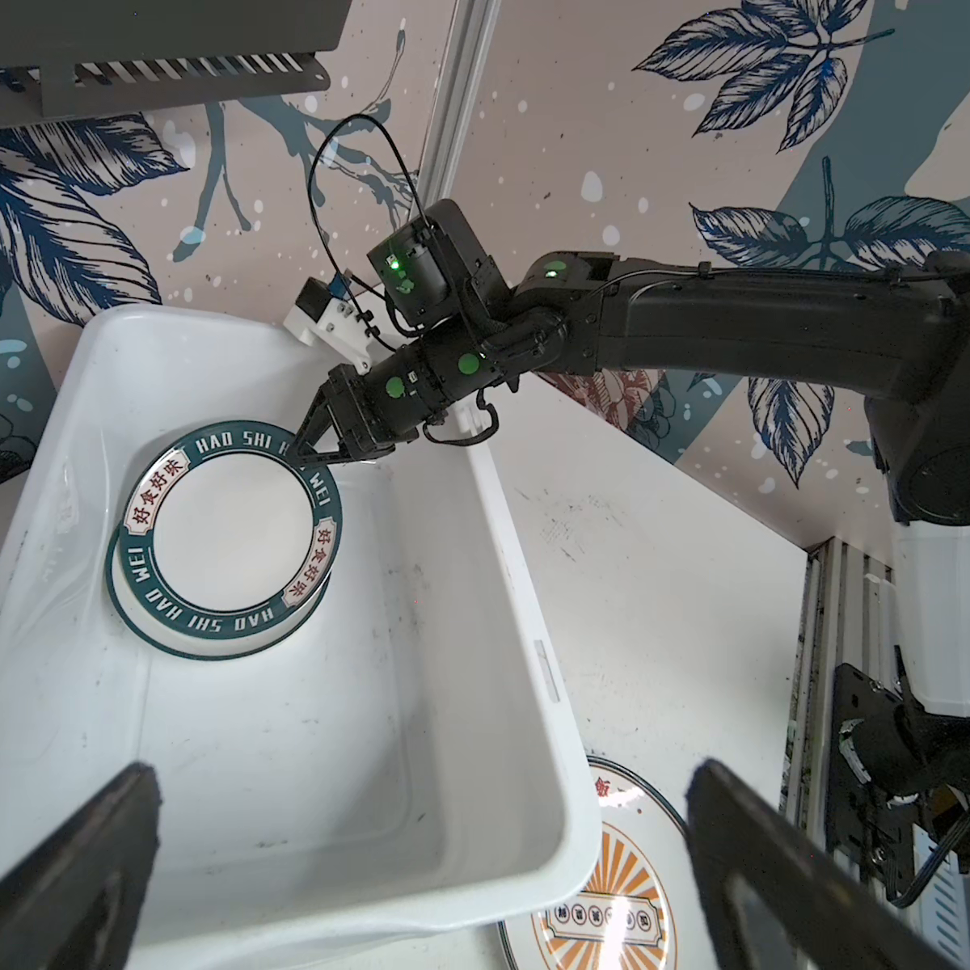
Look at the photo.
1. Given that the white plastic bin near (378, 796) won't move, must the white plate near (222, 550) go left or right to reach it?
Right.
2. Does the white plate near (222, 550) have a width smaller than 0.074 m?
No.
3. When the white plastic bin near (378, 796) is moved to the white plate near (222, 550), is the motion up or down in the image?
Up.
